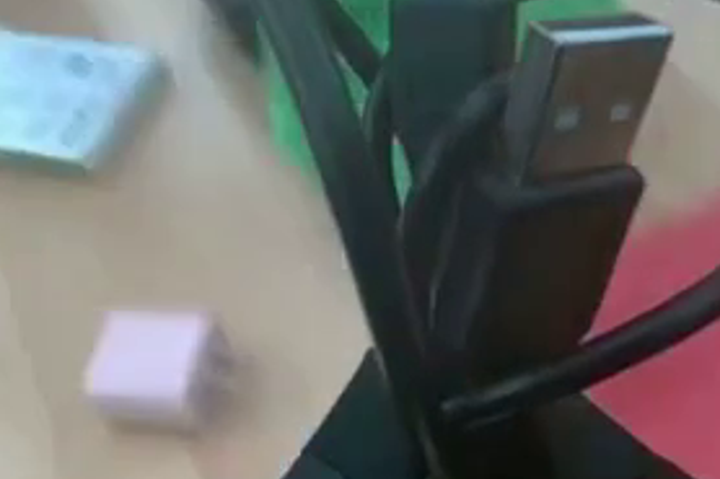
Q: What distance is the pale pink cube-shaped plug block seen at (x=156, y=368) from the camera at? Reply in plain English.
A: The camera is separated from the pale pink cube-shaped plug block seen at (x=156, y=368) by 31.7 centimeters.
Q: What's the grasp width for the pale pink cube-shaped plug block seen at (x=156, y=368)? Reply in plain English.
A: The span of the pale pink cube-shaped plug block seen at (x=156, y=368) from edge to edge is 5.2 centimeters.
